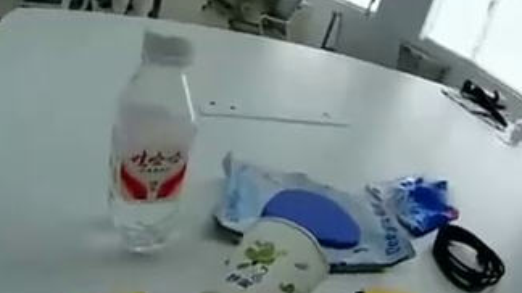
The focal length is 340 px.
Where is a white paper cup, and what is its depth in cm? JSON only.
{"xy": [277, 266], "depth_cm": 21.7}
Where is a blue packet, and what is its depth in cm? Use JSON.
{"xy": [252, 185], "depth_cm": 36.4}
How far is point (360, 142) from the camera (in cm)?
59.0
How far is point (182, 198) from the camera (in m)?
0.34
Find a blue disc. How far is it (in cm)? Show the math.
Location: (310, 210)
Opposite edges: (273, 194), (359, 239)
Span in pixels = √((359 − 273)² + (239 − 194)²) = 97 px
Physical span ≈ 10.6 cm
Distance = focal length × physical span / span in pixels = 340 × 10.6 / 97 = 37.2 cm
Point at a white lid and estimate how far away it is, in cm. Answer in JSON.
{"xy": [163, 49], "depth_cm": 18.7}
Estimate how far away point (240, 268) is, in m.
0.21
